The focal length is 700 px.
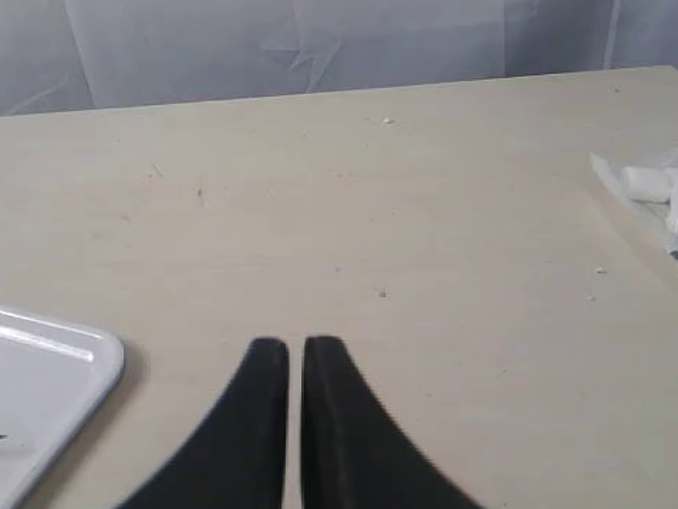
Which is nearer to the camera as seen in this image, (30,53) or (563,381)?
(563,381)

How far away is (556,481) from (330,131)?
361 millimetres

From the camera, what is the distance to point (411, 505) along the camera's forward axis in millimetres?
73

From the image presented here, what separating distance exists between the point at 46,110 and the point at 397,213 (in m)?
0.515

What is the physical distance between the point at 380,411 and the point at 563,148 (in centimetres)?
49.7

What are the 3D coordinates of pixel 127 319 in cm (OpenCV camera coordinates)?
(-12.4, 3.8, 40.9)

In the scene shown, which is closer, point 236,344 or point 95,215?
point 236,344

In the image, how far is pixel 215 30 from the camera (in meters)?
0.745

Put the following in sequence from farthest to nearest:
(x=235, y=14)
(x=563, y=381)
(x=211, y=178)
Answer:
(x=235, y=14), (x=211, y=178), (x=563, y=381)

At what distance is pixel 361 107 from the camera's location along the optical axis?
0.635m

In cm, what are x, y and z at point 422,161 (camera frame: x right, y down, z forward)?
(6.5, -7.3, 54.5)

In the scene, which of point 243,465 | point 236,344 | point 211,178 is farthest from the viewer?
point 211,178

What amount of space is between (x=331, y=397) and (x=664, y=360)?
0.321 meters

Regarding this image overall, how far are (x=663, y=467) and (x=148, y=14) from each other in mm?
642

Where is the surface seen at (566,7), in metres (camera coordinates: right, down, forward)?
(0.238, -0.259, 0.735)

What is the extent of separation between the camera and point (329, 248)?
1.502 ft

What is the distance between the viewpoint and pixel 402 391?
1.173 ft

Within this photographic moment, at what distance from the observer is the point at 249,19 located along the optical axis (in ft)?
2.421

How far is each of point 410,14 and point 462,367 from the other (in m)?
0.482

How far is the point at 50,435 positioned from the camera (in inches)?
13.07

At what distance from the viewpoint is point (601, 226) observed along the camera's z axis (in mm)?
465

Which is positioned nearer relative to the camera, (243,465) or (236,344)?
(243,465)

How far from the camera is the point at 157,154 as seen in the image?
1.907 ft
